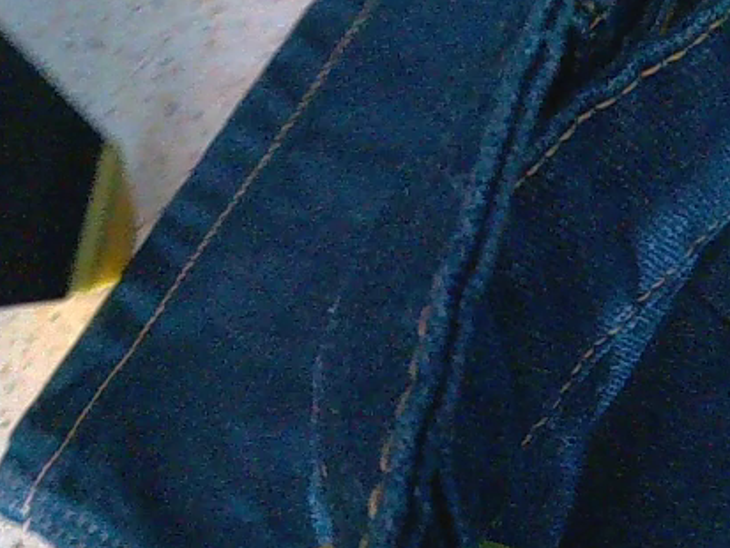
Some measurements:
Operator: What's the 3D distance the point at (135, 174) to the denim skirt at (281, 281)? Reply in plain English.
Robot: The straight-line distance between the point at (135, 174) and the denim skirt at (281, 281) is 5.7 centimeters.
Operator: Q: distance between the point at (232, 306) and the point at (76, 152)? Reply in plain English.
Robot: The vector from the point at (232, 306) to the point at (76, 152) has a length of 5.6 centimeters.
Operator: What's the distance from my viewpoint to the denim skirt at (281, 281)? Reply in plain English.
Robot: The denim skirt at (281, 281) is at a depth of 18.2 centimeters.
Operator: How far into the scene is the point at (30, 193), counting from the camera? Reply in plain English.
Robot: Looking through the camera, the point at (30, 193) is about 13.6 centimeters away.
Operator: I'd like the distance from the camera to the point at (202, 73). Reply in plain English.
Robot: The distance from the camera to the point at (202, 73) is 20.6 centimeters.
